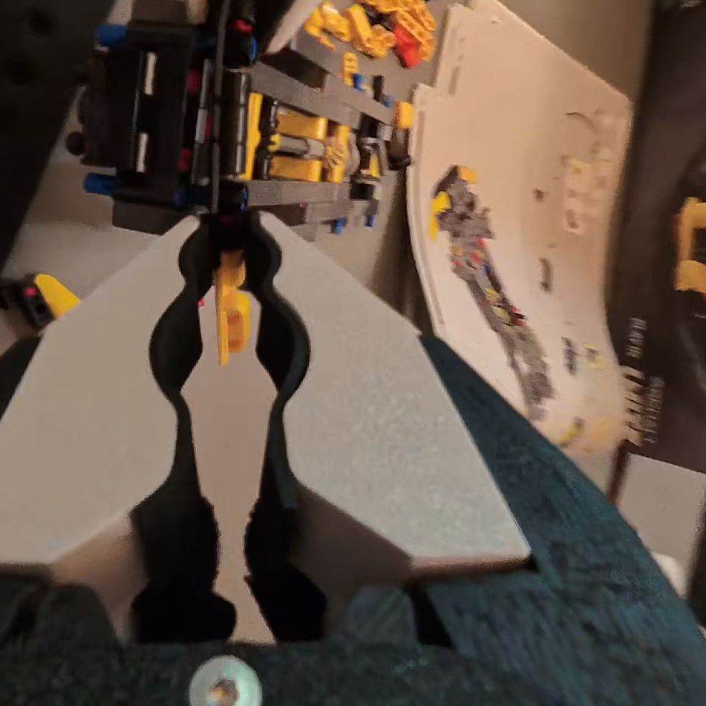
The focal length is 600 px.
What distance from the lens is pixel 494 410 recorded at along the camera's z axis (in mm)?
89

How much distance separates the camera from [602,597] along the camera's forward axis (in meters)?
0.070

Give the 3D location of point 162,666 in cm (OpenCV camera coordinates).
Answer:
(-1.7, 2.6, 5.3)

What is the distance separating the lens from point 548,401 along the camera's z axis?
1.306 ft

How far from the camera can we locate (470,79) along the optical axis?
0.381 metres

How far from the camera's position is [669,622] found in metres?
0.069

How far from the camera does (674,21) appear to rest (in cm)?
49.1

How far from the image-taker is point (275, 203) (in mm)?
160

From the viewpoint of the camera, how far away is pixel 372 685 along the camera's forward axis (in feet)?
0.181

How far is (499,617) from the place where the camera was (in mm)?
66
